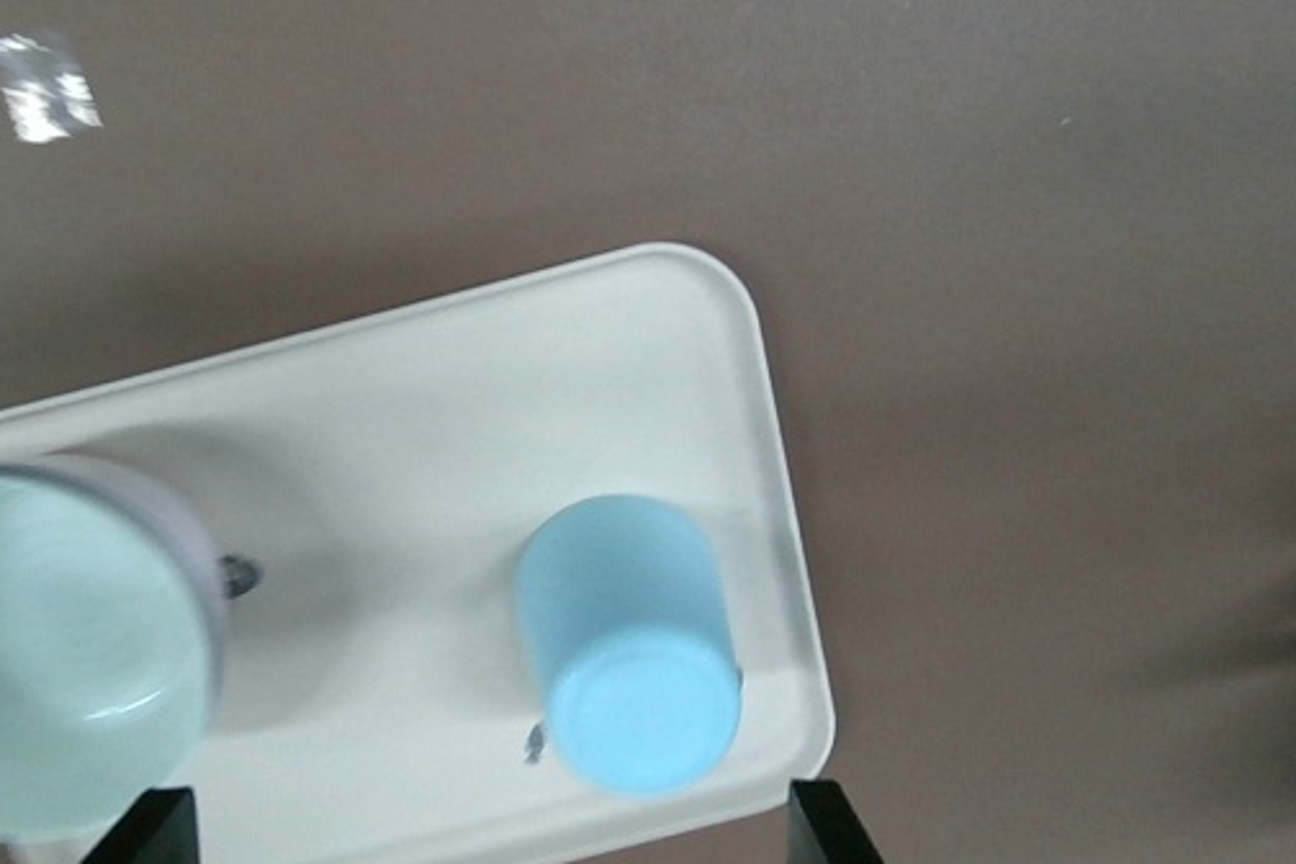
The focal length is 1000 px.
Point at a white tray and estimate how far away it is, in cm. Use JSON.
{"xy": [384, 453], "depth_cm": 34.3}
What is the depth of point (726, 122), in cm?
32.1
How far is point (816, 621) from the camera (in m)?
0.372
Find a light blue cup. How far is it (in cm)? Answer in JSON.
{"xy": [618, 592], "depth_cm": 29.7}
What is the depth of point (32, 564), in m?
0.330
